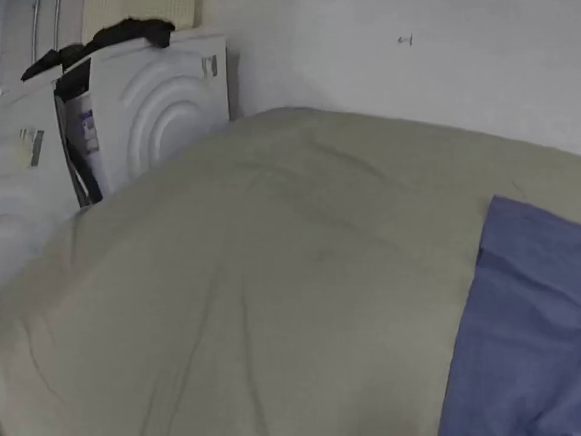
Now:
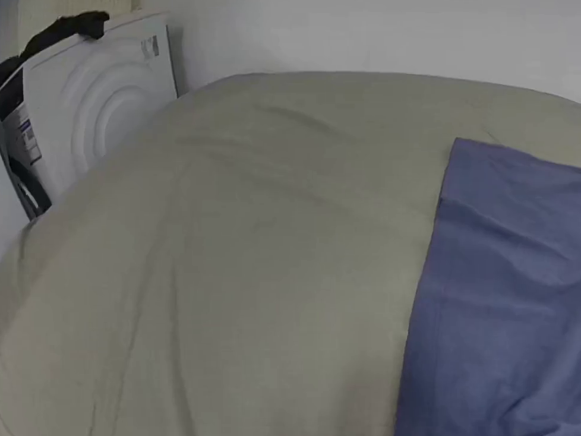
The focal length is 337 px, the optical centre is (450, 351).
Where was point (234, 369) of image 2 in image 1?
[299, 369]
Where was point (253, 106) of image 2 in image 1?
[307, 142]
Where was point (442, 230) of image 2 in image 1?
[481, 275]
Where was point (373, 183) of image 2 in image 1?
[422, 228]
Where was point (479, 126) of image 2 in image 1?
[513, 185]
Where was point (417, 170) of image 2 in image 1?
[460, 221]
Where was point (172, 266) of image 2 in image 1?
[238, 274]
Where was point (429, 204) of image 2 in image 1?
[470, 251]
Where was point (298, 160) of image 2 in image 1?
[354, 199]
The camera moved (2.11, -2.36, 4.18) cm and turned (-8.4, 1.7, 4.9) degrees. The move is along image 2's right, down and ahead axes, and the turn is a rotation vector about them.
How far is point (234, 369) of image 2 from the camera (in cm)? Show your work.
In image 1: (299, 369)
Lens distortion: too large to triangulate
Depth ≈ 19.6 cm
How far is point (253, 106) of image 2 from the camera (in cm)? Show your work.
In image 1: (307, 142)
Lens distortion: too large to triangulate
Depth ≈ 47.6 cm
